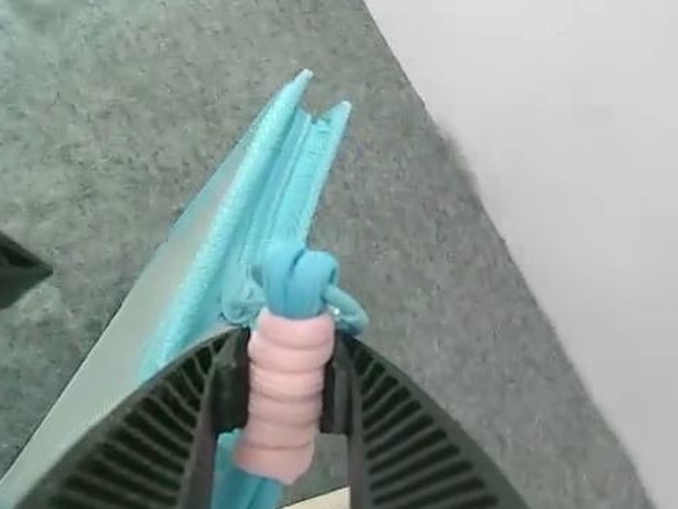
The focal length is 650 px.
[request] At what distance from the camera does the pale wall @ (604, 112) appear? Spell it out.
[reply] forty-four centimetres
[request] The spot at pixel (454, 163) and the pale wall @ (604, 112): distance? Spell it out.
[reply] twelve centimetres
[request] nearer the camera? the spot at pixel (53, 503) or the spot at pixel (200, 282)
[reply] the spot at pixel (53, 503)
[request] The spot at pixel (454, 163) is how far from the camera? Spell it out.
[reply] fifty-one centimetres
[request] Tell me the distance between the camera and the spot at pixel (481, 426). Spell it out.
[reply] forty-four centimetres
